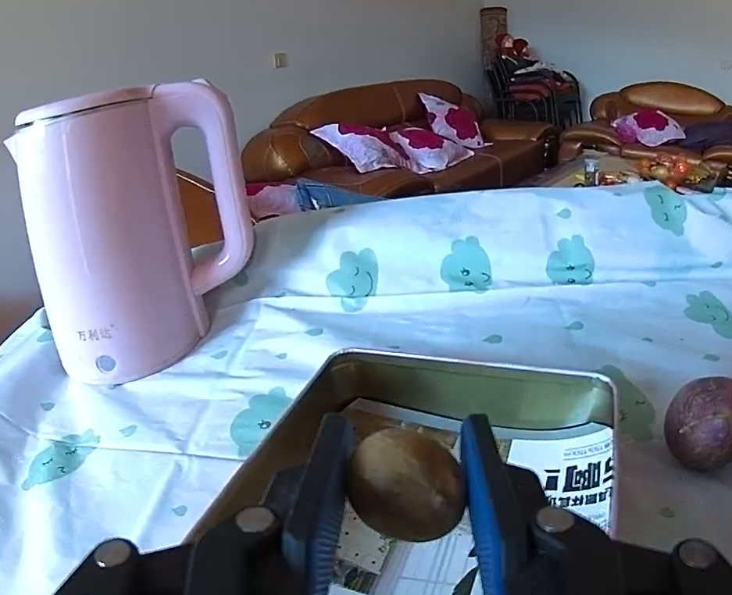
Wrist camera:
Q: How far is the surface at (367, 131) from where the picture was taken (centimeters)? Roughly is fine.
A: 237 cm
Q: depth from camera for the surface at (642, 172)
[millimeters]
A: 1763 mm
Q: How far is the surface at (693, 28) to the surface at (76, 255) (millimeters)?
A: 4472 mm
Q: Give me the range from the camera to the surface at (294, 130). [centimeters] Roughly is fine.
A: 240 cm
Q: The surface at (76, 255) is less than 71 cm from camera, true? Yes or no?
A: yes
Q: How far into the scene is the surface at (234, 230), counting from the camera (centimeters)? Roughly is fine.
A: 37 cm
